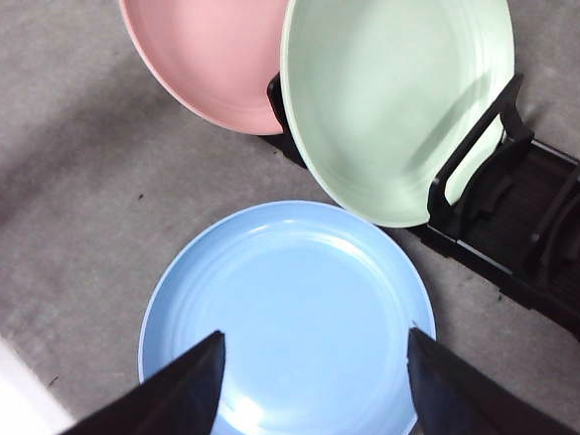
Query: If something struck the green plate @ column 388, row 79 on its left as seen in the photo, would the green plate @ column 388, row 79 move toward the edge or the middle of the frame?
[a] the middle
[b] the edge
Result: [b] the edge
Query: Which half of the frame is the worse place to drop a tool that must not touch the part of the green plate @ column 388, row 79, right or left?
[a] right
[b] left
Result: [a] right
